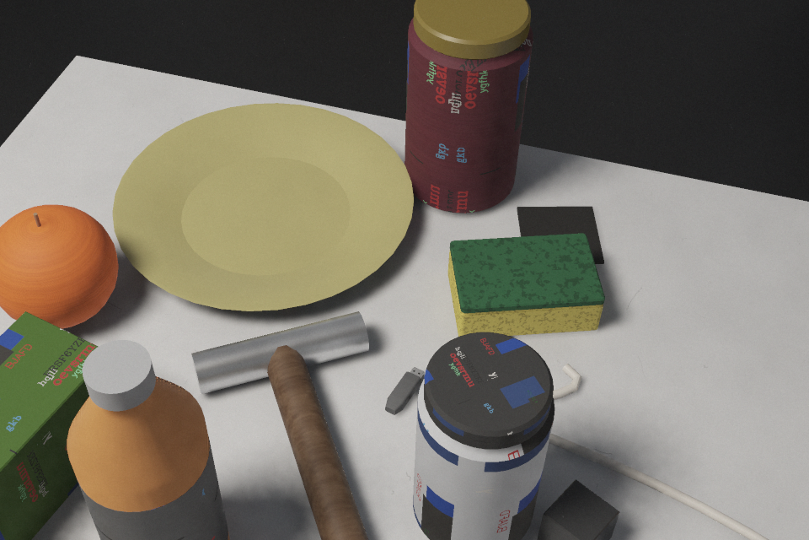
### how far away is the jar near (x=466, y=100) from the camera in this shot
A. 70 centimeters
B. 36 centimeters
A. 70 centimeters

### Give the depth of the hammer near (x=298, y=405) relative to the camera.
A. 30 centimeters
B. 93 centimeters
C. 64 centimeters
D. 43 centimeters
C. 64 centimeters

### Please compute the straight-line distance between the jar near (x=466, y=100) and the sponge near (x=525, y=285).
A. 44 centimeters
B. 13 centimeters
C. 19 centimeters
D. 29 centimeters
B. 13 centimeters

### whats closer to the camera pixel (x=391, y=112) or the sponge near (x=525, y=285)
A. the sponge near (x=525, y=285)
B. pixel (x=391, y=112)
A. the sponge near (x=525, y=285)

### Can you tell how far pixel (x=242, y=78) is from the camera?
A. 151 centimeters
B. 103 centimeters
C. 221 centimeters
D. 324 centimeters
C. 221 centimeters

